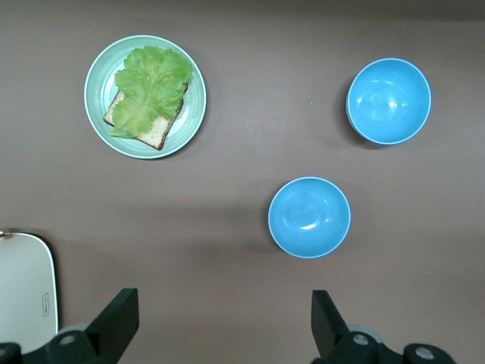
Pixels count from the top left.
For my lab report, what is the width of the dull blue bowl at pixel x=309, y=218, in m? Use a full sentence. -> Measured across, the dull blue bowl at pixel x=309, y=218 comes to 0.136m.
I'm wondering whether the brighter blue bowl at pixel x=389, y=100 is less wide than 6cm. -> no
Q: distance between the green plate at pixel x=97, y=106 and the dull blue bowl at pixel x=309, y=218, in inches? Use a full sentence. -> The distance from the green plate at pixel x=97, y=106 to the dull blue bowl at pixel x=309, y=218 is 16.2in.
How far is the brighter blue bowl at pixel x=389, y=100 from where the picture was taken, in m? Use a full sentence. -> The brighter blue bowl at pixel x=389, y=100 sits 0.499m from the camera.
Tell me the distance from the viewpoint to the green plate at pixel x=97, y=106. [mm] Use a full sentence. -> From the lens, the green plate at pixel x=97, y=106 is about 493mm away.
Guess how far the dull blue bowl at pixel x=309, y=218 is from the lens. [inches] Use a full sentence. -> The dull blue bowl at pixel x=309, y=218 has a depth from the camera of 20.4in.
